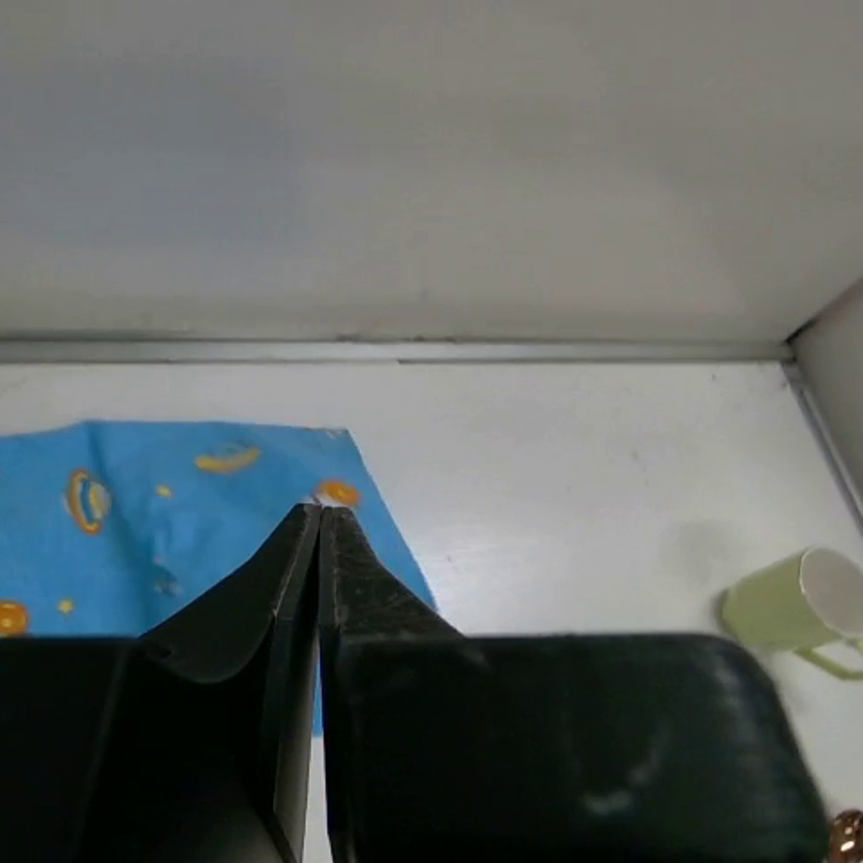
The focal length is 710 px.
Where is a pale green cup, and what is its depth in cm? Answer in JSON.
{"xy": [811, 601], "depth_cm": 60.8}
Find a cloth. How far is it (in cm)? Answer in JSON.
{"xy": [87, 529], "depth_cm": 57.2}
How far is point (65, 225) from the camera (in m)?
0.525
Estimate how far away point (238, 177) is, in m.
0.514
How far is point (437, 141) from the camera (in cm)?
51.6
